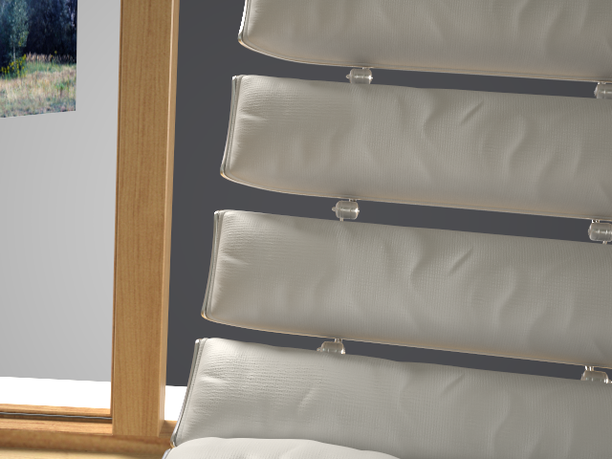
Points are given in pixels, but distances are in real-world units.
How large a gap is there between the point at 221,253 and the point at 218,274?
23 mm

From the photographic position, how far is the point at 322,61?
100cm

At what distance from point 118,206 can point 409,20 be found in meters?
0.67

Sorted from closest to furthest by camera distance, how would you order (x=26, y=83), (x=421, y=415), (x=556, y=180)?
1. (x=421, y=415)
2. (x=556, y=180)
3. (x=26, y=83)

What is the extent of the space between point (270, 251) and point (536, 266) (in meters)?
0.28

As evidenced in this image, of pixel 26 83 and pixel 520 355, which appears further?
pixel 26 83

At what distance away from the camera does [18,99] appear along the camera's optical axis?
24575 mm

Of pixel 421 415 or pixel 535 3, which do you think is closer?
pixel 421 415

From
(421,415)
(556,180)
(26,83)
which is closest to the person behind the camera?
(421,415)

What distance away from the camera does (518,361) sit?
4.87ft

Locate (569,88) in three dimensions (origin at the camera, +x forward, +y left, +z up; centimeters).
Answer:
(139, -44, 23)

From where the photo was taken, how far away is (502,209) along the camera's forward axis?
3.11ft

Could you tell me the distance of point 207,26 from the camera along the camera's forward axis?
136cm

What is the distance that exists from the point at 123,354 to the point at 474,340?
2.47 feet

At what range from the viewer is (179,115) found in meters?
1.39

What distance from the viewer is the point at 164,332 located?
1.47 meters

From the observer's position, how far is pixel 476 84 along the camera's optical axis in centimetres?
139

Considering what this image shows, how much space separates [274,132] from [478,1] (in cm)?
26

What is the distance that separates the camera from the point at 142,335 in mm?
1445

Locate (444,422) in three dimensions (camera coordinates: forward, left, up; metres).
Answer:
(0.82, -0.13, -0.18)

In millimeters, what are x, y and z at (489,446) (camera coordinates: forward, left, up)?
(804, -171, -202)

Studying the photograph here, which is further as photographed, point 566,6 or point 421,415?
point 566,6

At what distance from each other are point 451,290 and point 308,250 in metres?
0.15
